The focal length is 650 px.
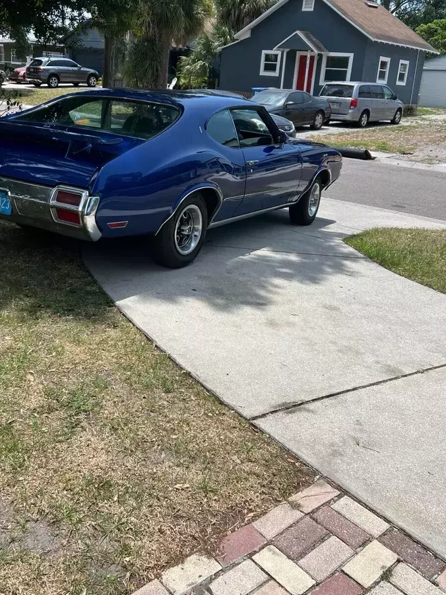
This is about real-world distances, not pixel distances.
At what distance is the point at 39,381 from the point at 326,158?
16.7ft

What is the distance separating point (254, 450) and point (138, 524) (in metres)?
0.75

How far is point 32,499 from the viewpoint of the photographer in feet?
8.64

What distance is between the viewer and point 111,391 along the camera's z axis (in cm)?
347

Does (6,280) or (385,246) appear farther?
(385,246)

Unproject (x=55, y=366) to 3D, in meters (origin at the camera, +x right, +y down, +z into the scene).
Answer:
(-0.95, 0.39, 3.66)

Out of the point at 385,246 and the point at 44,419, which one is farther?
the point at 385,246

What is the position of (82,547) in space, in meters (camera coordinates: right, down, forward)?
(-0.53, 0.93, 2.44)

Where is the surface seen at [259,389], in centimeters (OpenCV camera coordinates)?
(20, 52, 369)

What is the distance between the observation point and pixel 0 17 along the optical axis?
9098 mm

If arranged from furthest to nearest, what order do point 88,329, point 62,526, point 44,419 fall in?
1. point 88,329
2. point 44,419
3. point 62,526

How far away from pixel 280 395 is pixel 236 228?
12.9 ft

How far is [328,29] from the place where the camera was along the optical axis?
28183 mm

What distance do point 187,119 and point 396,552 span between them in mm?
3867

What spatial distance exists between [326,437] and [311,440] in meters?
0.09

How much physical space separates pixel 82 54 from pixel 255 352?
45343mm

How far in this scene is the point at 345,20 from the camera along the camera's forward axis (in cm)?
2758

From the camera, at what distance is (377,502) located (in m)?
2.89

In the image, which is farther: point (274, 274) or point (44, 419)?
point (274, 274)

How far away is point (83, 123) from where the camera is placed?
5.76 m

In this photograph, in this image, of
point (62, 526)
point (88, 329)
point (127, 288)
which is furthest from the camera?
point (127, 288)

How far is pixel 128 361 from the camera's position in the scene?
3.82 metres

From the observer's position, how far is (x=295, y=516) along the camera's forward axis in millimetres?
2762
